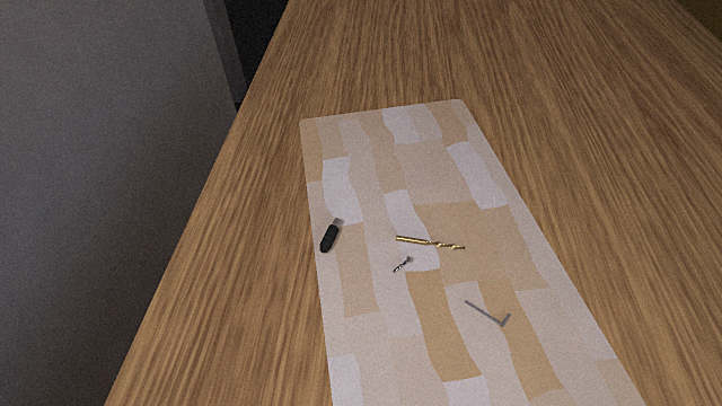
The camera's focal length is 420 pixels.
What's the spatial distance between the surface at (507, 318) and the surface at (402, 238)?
13.6 centimeters

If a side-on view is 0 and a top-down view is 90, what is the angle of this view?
47 deg

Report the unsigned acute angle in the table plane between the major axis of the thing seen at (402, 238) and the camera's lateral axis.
13 deg

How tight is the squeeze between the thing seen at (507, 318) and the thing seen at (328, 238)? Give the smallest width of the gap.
15.3 centimeters

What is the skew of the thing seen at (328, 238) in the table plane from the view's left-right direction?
71 deg

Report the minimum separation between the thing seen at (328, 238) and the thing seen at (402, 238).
6.5 centimeters

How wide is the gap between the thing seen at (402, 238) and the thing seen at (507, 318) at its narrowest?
6.0 centimeters

